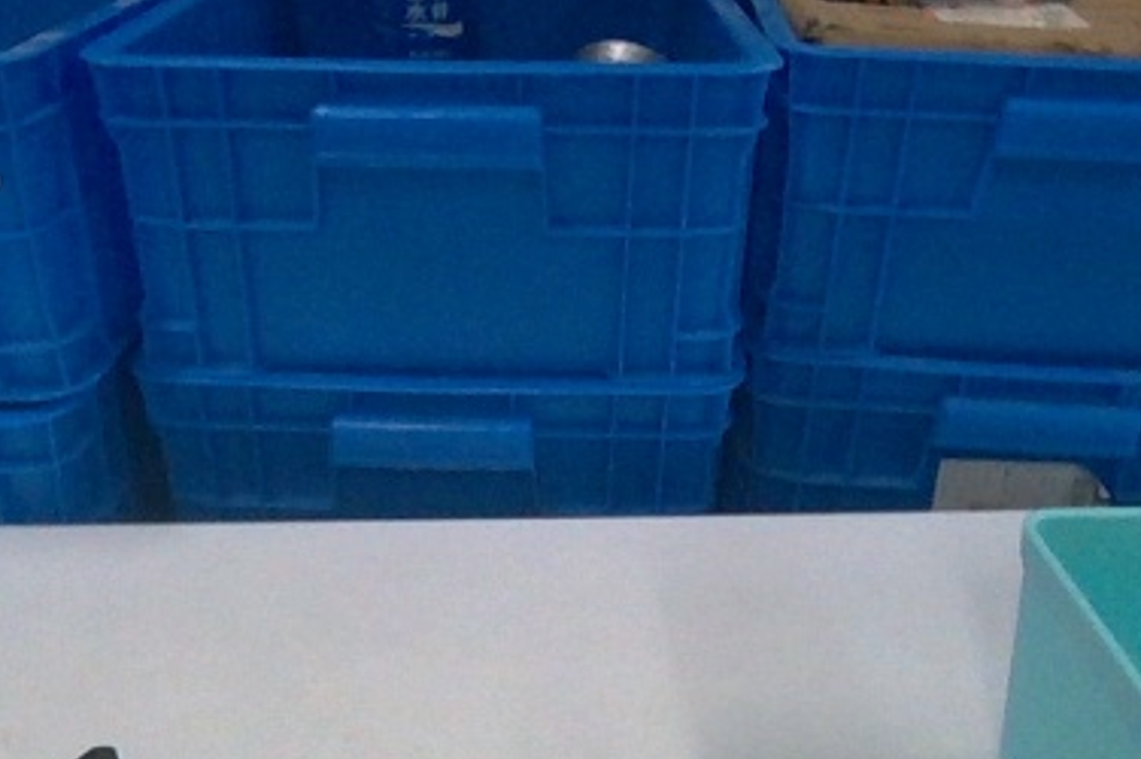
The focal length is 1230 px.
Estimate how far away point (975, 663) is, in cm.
50.8
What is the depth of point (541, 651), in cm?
51.6
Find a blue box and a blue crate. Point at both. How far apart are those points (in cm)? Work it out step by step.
Blue box: pixel (978, 207), depth ≈ 60.9 cm
Blue crate: pixel (505, 214), depth ≈ 57.7 cm
Offset across the image ≈ 23.4 cm
Depth offset = 60.9 - 57.7 = 3.2 cm
Distance = sqrt(offset across the image^2 + depth offset^2) = sqrt(23.4^2 + 3.2^2) = 23.6 cm
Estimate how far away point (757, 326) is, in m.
0.66
